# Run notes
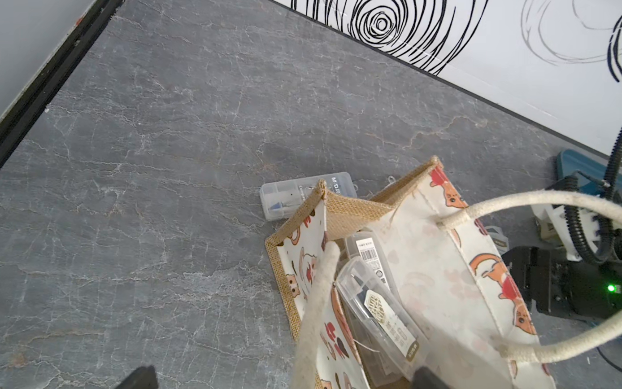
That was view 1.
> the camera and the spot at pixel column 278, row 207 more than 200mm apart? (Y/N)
Y
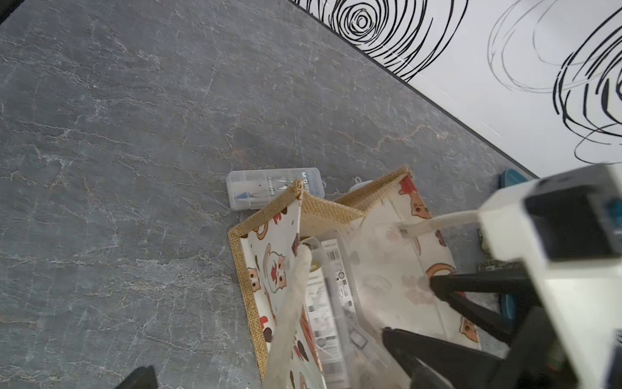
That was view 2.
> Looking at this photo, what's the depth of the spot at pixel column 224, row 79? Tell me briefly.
Somewhere near 392mm.
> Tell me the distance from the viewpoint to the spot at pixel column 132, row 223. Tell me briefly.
It's 285mm away.
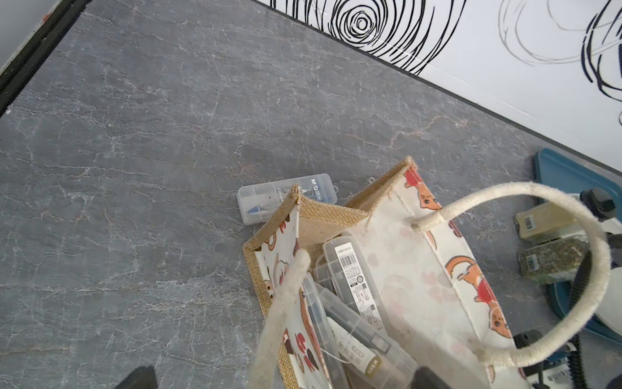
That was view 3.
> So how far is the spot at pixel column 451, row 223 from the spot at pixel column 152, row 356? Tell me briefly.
It's about 295mm.
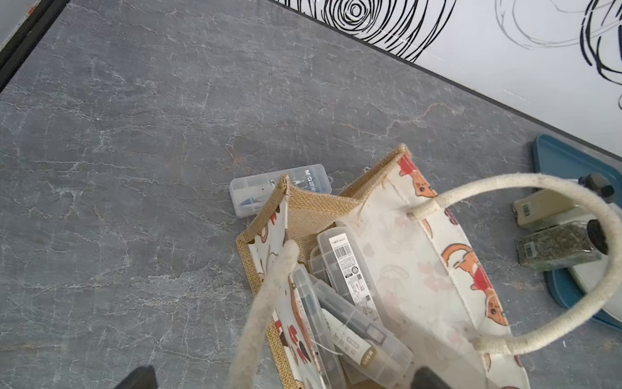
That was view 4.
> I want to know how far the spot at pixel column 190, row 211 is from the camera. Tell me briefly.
The depth is 327mm.
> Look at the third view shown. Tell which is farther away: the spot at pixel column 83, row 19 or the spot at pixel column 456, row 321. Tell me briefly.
The spot at pixel column 83, row 19.
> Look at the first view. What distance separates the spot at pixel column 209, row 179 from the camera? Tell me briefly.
357mm from the camera.
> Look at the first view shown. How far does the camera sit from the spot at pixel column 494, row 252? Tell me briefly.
Close to 270mm.
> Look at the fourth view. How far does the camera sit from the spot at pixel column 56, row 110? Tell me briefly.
It's 313mm away.
